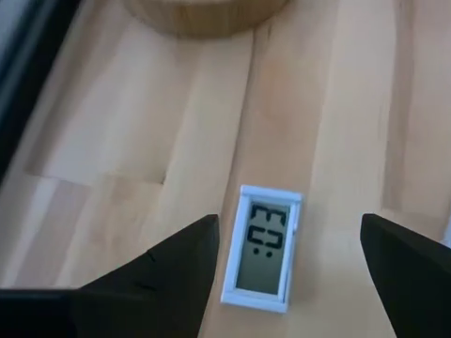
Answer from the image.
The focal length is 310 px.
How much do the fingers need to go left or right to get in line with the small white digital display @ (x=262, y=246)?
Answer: left by 0.011 meters
